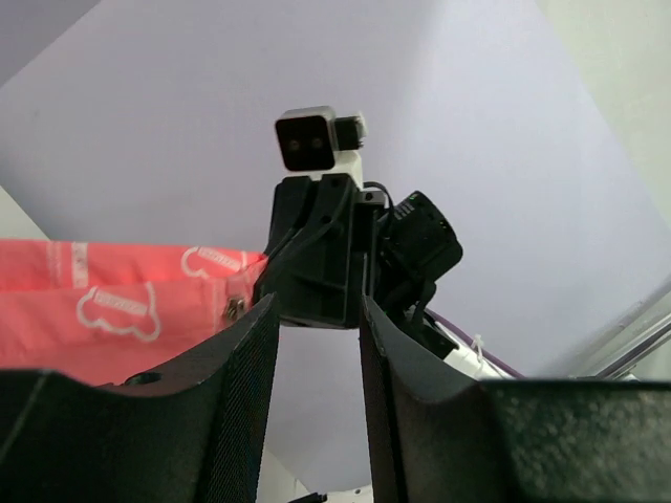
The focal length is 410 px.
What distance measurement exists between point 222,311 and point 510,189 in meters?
0.663

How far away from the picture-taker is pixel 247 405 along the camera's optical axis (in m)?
0.098

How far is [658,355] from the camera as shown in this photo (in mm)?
816

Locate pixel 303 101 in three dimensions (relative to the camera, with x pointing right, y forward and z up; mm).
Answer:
(-48, 650, 243)

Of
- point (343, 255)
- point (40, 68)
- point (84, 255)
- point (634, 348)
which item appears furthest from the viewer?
point (634, 348)

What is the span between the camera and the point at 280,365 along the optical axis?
28.87 inches

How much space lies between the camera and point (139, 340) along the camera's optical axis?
0.180 meters

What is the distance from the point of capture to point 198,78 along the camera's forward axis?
2.064 ft

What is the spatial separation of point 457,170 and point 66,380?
72.7 centimetres

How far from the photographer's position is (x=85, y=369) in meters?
0.177

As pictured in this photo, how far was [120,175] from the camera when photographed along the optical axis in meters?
0.646

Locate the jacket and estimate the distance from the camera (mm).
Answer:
[106,315], 176 mm

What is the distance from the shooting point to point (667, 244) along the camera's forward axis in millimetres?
780

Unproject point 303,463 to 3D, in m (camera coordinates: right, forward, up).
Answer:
(-0.058, 0.779, -0.400)

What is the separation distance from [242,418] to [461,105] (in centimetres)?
70.1

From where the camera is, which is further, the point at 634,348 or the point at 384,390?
the point at 634,348

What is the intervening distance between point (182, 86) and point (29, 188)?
11.39 inches

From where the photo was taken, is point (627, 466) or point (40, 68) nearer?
point (627, 466)
